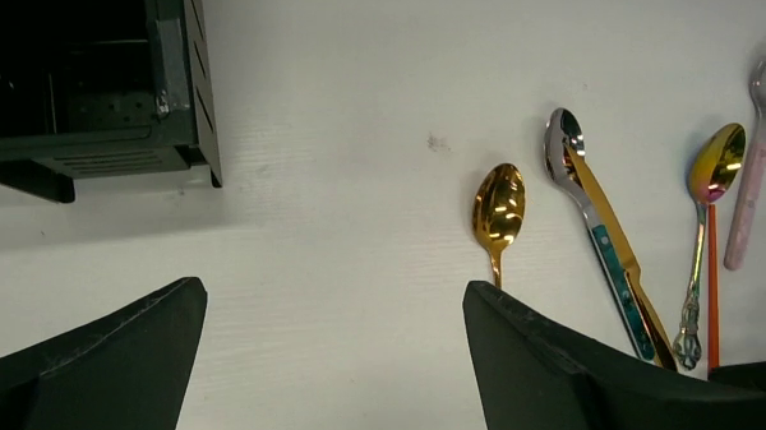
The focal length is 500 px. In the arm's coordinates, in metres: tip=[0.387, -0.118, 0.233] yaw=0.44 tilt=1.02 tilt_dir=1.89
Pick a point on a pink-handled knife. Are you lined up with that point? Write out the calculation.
Pink-handled knife: pixel (735, 250)
Spot straight below the gripper: (288, 293)
Error right in the picture ≈ 0.373 m
Error up in the picture ≈ 0.036 m
Picture right, in the arm's axes = (cos(yaw), sin(yaw)) = (cos(0.44), sin(0.44)) = (0.905, 0.426)
Picture up, in the arm's axes = (-sin(yaw), cos(yaw)) = (-0.426, 0.905)
Move = error right × picture right + error up × picture up = 0.373 × (0.905, 0.426) + 0.036 × (-0.426, 0.905) = (0.322, 0.191) m
Target = tip + move = (0.387, -0.118) + (0.322, 0.191) = (0.709, 0.073) m
Distance to move = √(0.322² + 0.191²) = 0.374 m
Lined up (within 0.02 m)? 0.374 ≥ 0.02, so no
